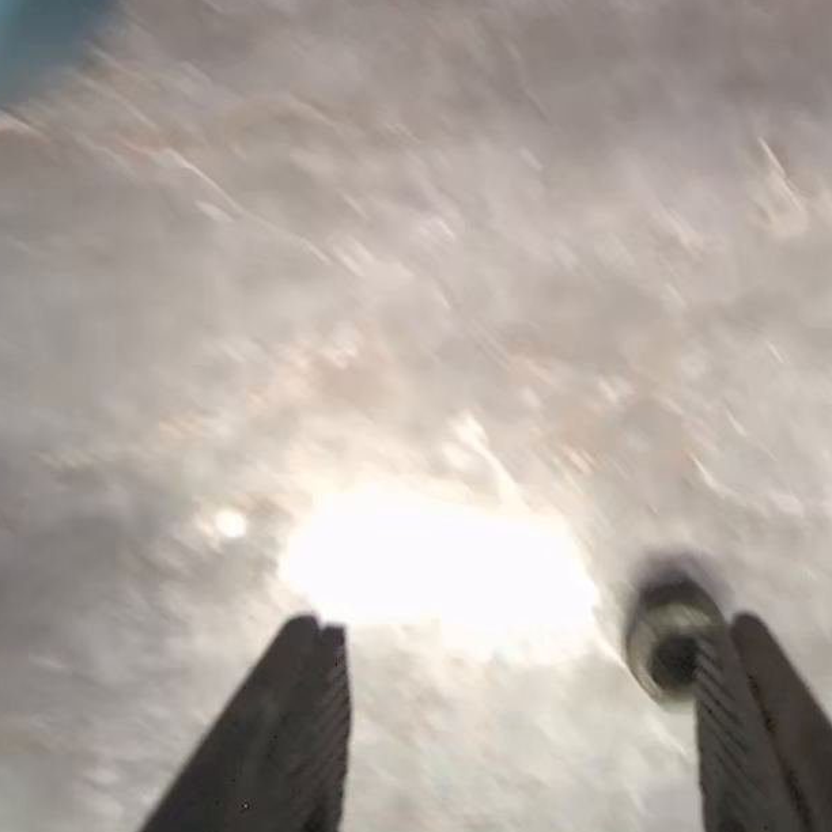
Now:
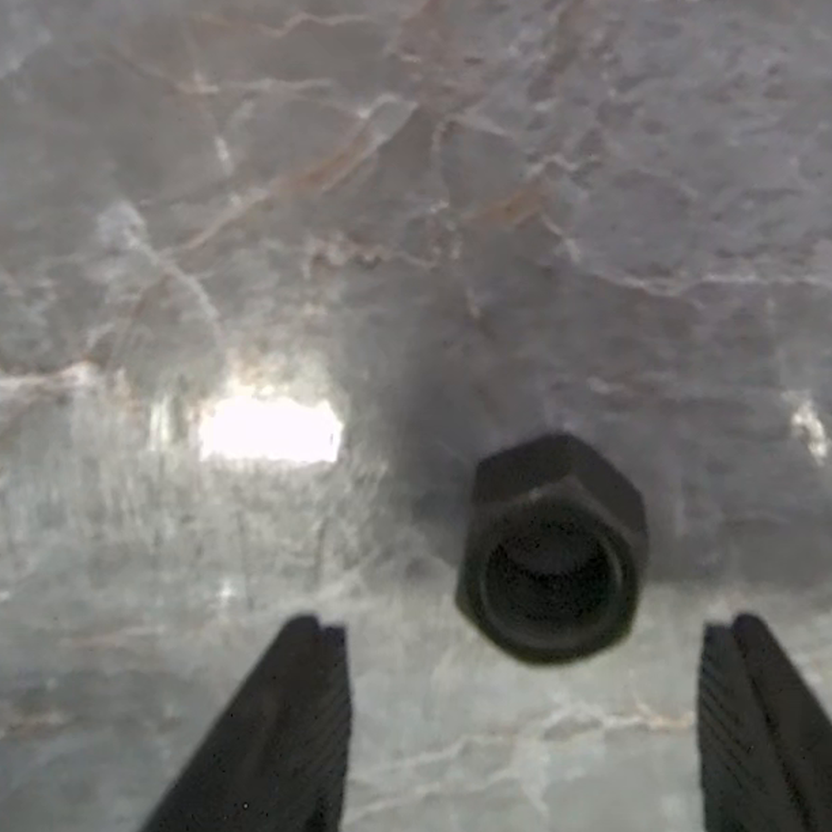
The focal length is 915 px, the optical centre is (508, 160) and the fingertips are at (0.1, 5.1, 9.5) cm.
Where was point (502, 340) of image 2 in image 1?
[661, 520]
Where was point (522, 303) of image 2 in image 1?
[674, 501]
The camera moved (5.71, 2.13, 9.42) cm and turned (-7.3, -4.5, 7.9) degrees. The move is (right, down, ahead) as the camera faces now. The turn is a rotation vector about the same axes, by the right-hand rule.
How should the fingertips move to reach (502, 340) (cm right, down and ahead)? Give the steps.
Match in image 1: (661, 520)
Lens distortion: small
Corrected for the turn = (661, 520) rotated by (7.3, 4.5, -7.9) degrees = (768, 368)
Disparity in x = 768 - 502 = 266 px
Pixels from centre = 768 - 508 = 260 px
Depth = (focal length × move right - pixels from centre × move ahead) / disparity = (915 × 5.71 - 260 × 9.42) / 266 = (5224.65 - 2449.2) / 266 = 2775.45 / 266 = 10.4 cm
Right of the camera = (x - centre x) × depth / focal length = (502 - 508) × 10.4 / 915 = -0.1 cm
Down from the camera = (y - centre y) × depth / focal length = (340 - 160) × 10.4 / 915 = 2.0 cm
From the fingertips = (right, down, depth) - fingertips = (-0.1, 2.0, 10.4) - (0.1, 5.1, 9.5) = (-0.2, -3.1, 0.9) cm
If I closed now, would that point be between the fingertips? no
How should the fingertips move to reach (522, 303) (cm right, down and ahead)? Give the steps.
Match in image 1: (674, 501)
Lens distortion: small
Corrected for the turn = (674, 501) rotated by (7.3, 4.5, -7.9) degrees = (779, 349)
Disparity in x = 779 - 522 = 257 px
Pixels from centre = 779 - 508 = 271 px
Depth = (focal length × move right - pixels from centre × move ahead) / disparity = (915 × 5.71 - 271 × 9.42) / 257 = (5224.65 - 2552.82) / 257 = 2671.83 / 257 = 10.4 cm
Right of the camera = (x - centre x) × depth / focal length = (522 - 508) × 10.4 / 915 = 0.2 cm
Down from the camera = (y - centre y) × depth / focal length = (303 - 160) × 10.4 / 915 = 1.6 cm
From the fingertips = (right, down, depth) - fingertips = (0.2, 1.6, 10.4) - (0.1, 5.1, 9.5) = (0.1, -3.5, 0.9) cm
If I closed now, would that point be between the fingertips? no
